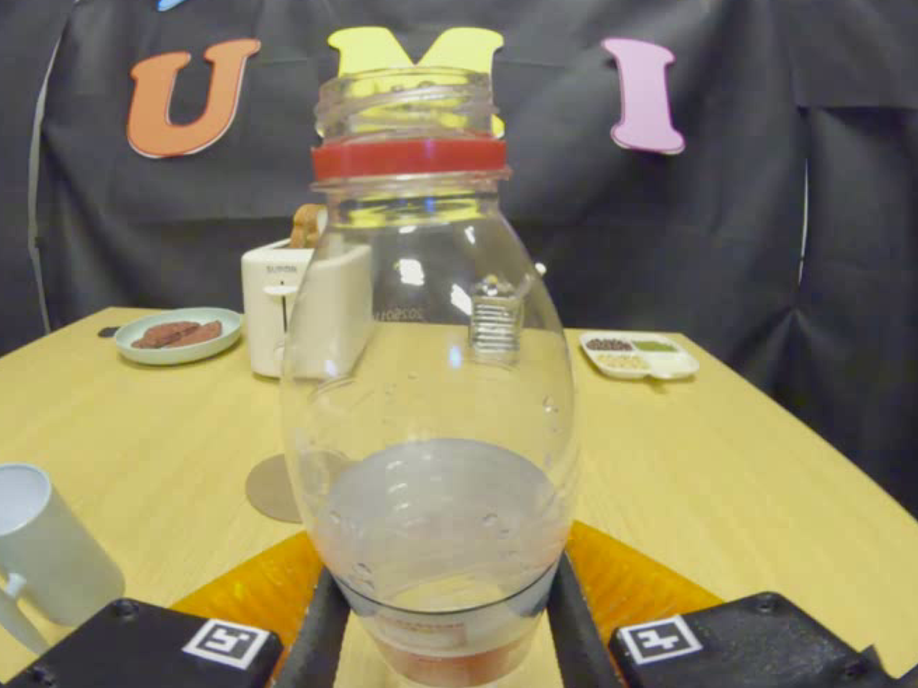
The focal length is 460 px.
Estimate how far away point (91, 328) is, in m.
0.714
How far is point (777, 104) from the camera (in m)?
0.681
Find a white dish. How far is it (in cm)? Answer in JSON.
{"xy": [153, 356], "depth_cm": 53.0}
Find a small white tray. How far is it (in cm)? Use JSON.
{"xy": [645, 363], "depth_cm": 55.4}
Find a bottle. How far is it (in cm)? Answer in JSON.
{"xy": [426, 370], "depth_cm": 7.6}
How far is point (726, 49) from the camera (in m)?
0.652
